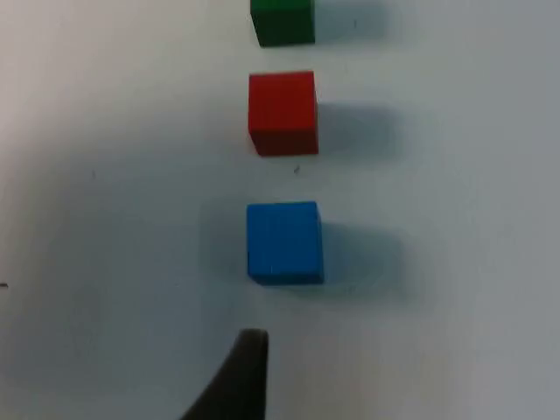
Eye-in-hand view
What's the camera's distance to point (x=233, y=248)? 40.0 cm
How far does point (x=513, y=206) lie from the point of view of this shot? 37.7 cm
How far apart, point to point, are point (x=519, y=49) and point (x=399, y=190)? 14.7 cm
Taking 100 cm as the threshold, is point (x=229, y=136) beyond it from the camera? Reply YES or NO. NO
